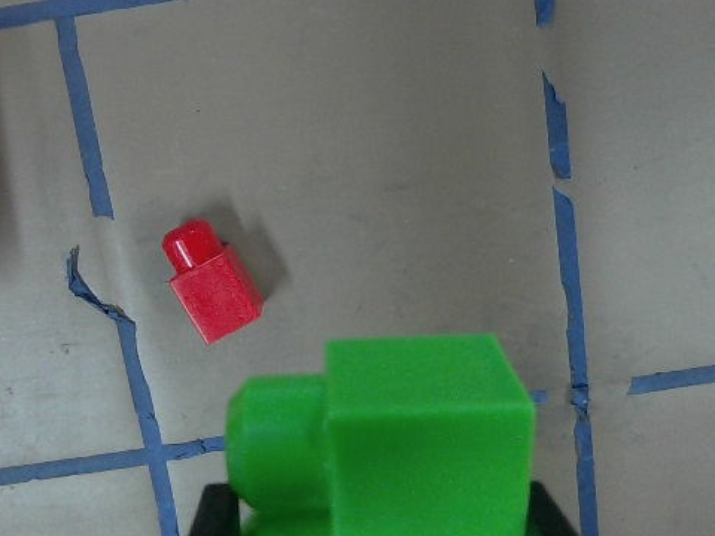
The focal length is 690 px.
Is there a green block in this image?
yep
